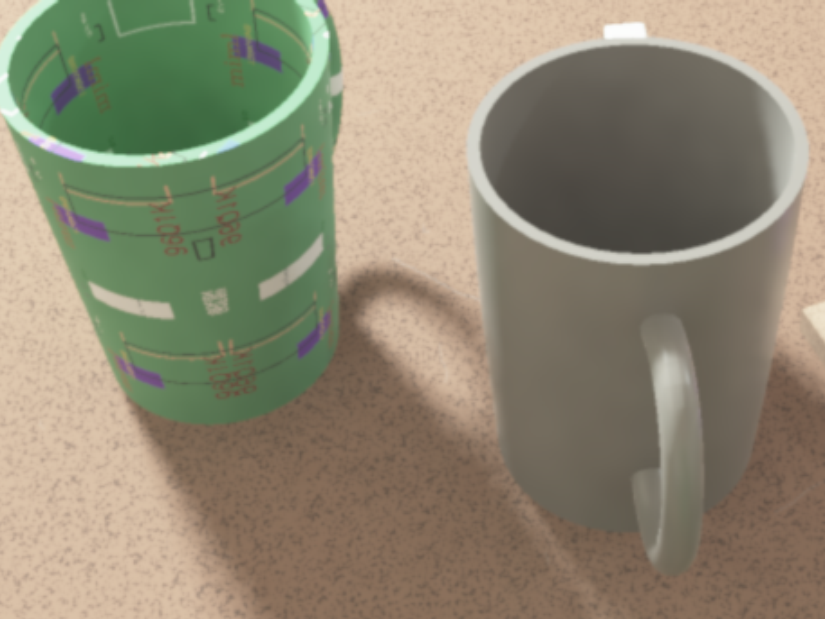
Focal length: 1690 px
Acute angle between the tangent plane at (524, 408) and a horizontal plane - 87°
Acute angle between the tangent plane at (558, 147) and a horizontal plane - 88°
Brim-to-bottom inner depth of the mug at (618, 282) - 4.2 inches
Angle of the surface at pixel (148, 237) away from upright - 4°
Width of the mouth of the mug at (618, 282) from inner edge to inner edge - 3.0 inches
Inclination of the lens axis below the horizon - 47°
